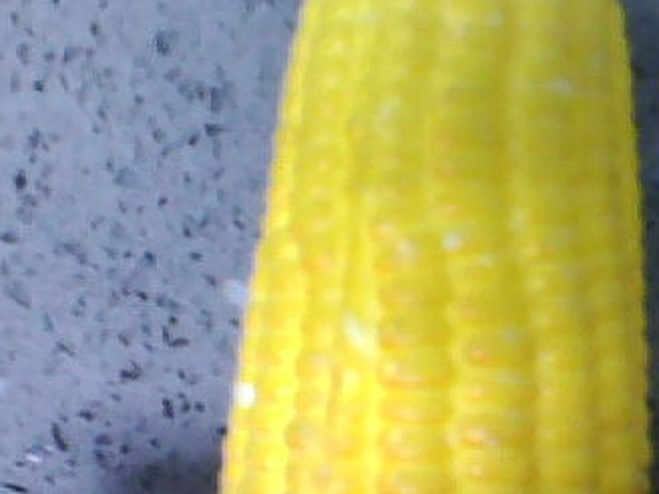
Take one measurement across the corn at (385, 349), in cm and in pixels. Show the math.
True size ≈ 4.5 cm
Opposite edges: (242, 349), (645, 349)
Size in the image = 645 - 242 = 403 px
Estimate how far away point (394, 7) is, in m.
0.110
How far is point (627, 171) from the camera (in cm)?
11.1
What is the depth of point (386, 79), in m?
0.107
